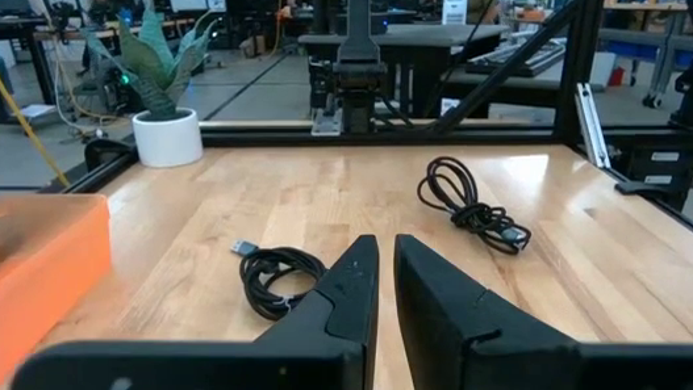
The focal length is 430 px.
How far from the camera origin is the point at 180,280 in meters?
0.401

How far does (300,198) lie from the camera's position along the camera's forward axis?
1.842ft

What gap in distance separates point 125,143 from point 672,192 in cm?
97.3

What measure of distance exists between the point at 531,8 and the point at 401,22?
464.5cm

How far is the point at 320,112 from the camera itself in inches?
34.95

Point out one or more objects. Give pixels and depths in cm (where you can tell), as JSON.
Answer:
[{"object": "orange bin", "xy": [0, 273]}, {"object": "black tight coil", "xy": [278, 275], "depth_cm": 39.8}]

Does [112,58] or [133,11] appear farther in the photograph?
[133,11]

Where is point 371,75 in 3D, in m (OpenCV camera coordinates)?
(0.042, -0.200, 0.707)

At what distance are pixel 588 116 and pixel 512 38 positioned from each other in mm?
778

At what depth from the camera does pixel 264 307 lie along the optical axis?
34.3 centimetres

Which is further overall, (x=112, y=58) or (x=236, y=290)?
(x=112, y=58)

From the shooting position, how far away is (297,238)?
18.46 inches

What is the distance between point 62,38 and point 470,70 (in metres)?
4.711

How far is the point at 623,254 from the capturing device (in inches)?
16.95

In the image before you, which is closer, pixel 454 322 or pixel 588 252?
pixel 454 322

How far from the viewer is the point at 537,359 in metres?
0.040

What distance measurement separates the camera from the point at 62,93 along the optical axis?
4509 mm

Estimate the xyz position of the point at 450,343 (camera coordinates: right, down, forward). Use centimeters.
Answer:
(1.6, 2.2, 6.4)
